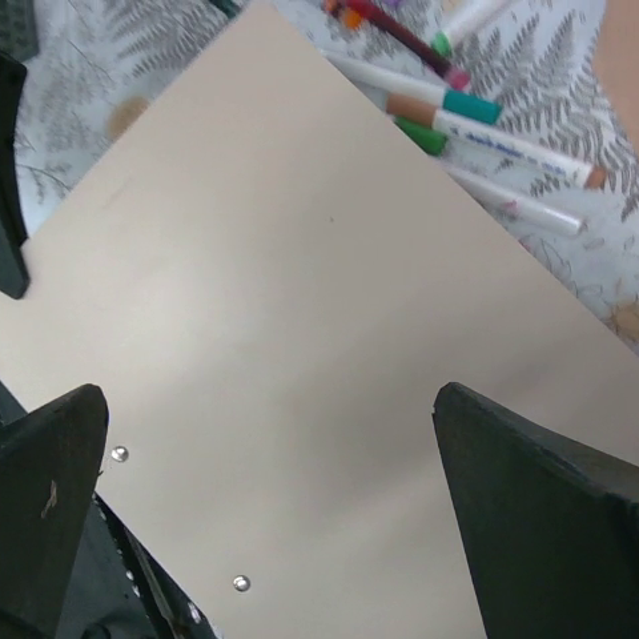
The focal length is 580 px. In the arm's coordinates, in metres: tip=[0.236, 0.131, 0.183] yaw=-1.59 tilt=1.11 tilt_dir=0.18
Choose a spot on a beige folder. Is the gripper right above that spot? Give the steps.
Beige folder: at (281, 282)
Going straight down, the gripper lands at: (378, 416)
Offset right in the image: about -0.037 m
Offset up in the image: about 0.061 m
Image right, in the arm's axes = (cos(yaw), sin(yaw)) = (cos(-1.59), sin(-1.59)) = (-0.019, -1.000)
Image up, in the arm's axes = (-sin(yaw), cos(yaw)) = (1.000, -0.019)
Move = offset right * image right + offset up * image up = -0.037 * (-0.019, -1.000) + 0.061 * (1.000, -0.019) = (0.062, 0.036) m
Target = tip + move = (0.236, 0.131) + (0.062, 0.036) = (0.298, 0.167) m
Distance to move = sqrt(0.062^2 + 0.036^2) = 0.072 m
Lined up (within 0.02 m)? 0.072 >= 0.02, so no
